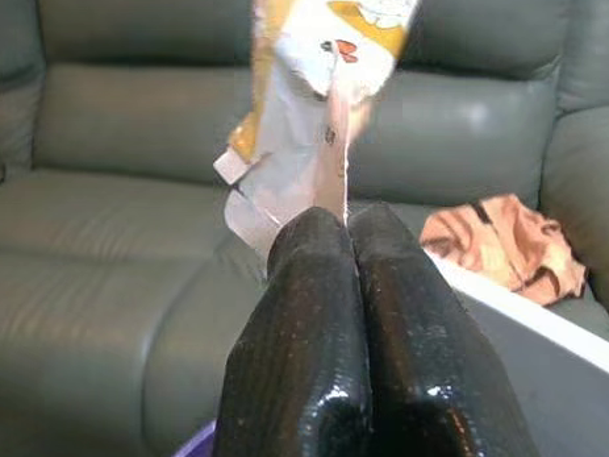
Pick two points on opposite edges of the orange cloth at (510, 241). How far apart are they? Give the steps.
Actual span ≈ 21.7 cm
Endpoints: (443, 209), (584, 277)
Span in pixels = sqrt((584 - 443)^2 + (277 - 209)^2) = 157 px
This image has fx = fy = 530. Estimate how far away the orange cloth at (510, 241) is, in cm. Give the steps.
Depth = focal length * actual span / span in pixels = 530 * 21.7 / 157 = 73.3 cm
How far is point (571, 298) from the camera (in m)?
0.702
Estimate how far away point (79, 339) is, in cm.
67.3
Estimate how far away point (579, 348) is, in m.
0.345
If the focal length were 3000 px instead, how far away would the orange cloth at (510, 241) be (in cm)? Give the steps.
Depth = focal length * actual span / span in pixels = 3000 * 21.7 / 157 = 414.6 cm
